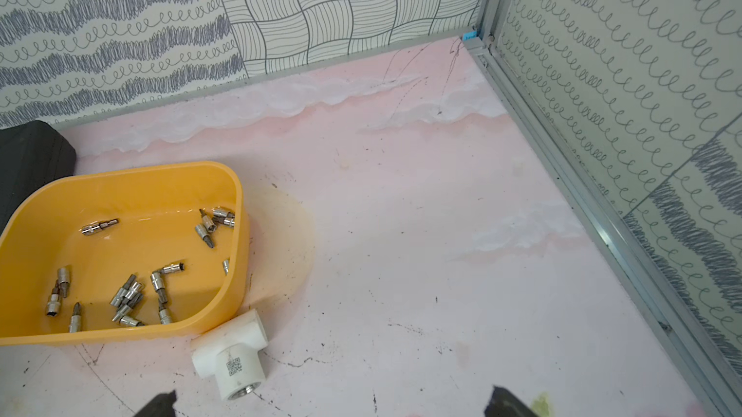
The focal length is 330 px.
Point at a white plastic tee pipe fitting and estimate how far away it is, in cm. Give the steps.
Pixel: (226, 350)
Endpoints: (219, 326), (251, 391)
Apparent span = √((251 − 219)² + (391 − 326)²) = 72 px
Actual span ≈ 5.7 cm
Depth = focal length × actual span ÷ apparent span = 330 × 5.7 ÷ 72 = 26.1 cm
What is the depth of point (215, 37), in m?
0.472
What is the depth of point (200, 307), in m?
0.331
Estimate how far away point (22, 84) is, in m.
0.471
